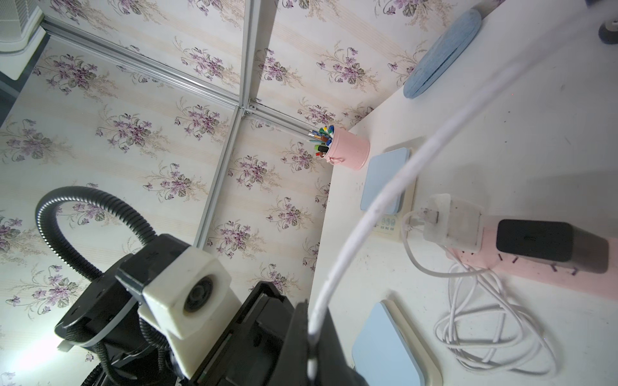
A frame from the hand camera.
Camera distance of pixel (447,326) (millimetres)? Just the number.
290
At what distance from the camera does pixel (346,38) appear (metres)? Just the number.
0.504
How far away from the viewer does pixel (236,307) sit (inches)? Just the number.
6.2
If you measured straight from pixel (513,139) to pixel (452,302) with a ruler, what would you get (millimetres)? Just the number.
216
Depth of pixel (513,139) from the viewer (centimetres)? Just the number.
27.8
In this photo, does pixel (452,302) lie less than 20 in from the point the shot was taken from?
Yes.
